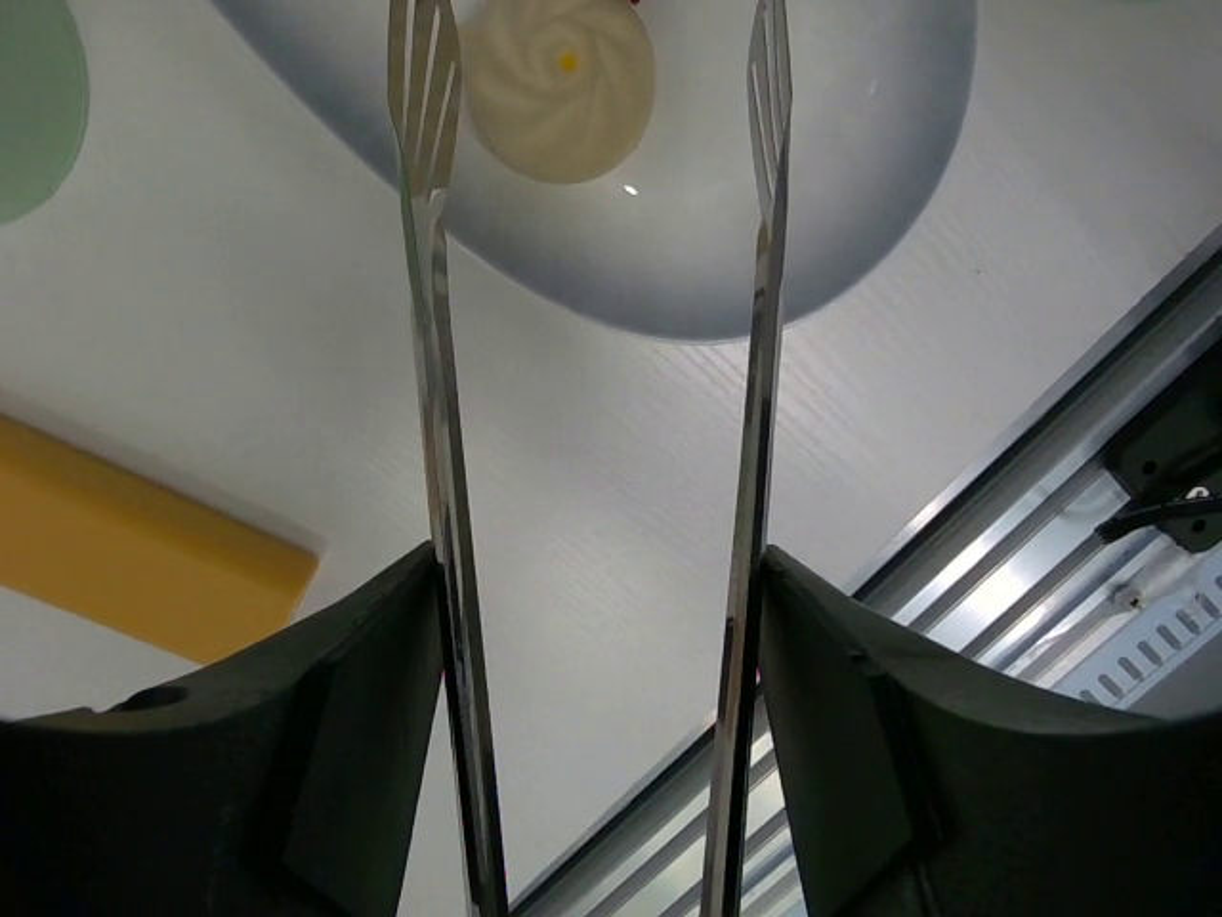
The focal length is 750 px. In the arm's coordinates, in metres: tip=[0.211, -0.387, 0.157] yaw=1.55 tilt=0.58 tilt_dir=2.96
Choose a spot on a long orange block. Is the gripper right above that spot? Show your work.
Long orange block: at (100, 543)
Where the gripper would land: (569, 409)
Gap right in the image: about -0.166 m
Gap up in the image: about -0.041 m
Image right, in the arm's axes = (cos(yaw), sin(yaw)) = (cos(1.55), sin(1.55)) = (0.021, 1.000)
Image up, in the arm's axes = (-sin(yaw), cos(yaw)) = (-1.000, 0.021)
Move = gap right * image right + gap up * image up = -0.166 * (0.021, 1.000) + (-0.041) * (-1.000, 0.021) = (0.038, -0.167) m
Goal = tip + move = (0.211, -0.387) + (0.038, -0.167) = (0.249, -0.554) m
Distance to move = sqrt(0.038^2 + (-0.167)^2) = 0.171 m
Lined up (within 0.02 m)? 0.171 >= 0.02, so no
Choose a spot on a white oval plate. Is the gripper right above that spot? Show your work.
White oval plate: at (646, 247)
Where the gripper would land: (569, 409)
Gap right in the image: about 0.027 m
Gap up in the image: about 0.061 m
Image right, in the arm's axes = (cos(yaw), sin(yaw)) = (cos(1.55), sin(1.55)) = (0.021, 1.000)
Image up, in the arm's axes = (-sin(yaw), cos(yaw)) = (-1.000, 0.021)
Move = gap right * image right + gap up * image up = 0.027 * (0.021, 1.000) + 0.061 * (-1.000, 0.021) = (-0.060, 0.028) m
Goal = tip + move = (0.211, -0.387) + (-0.060, 0.028) = (0.151, -0.359) m
Distance to move = sqrt((-0.060)^2 + 0.028^2) = 0.066 m
Lined up (within 0.02 m)? 0.066 >= 0.02, so no
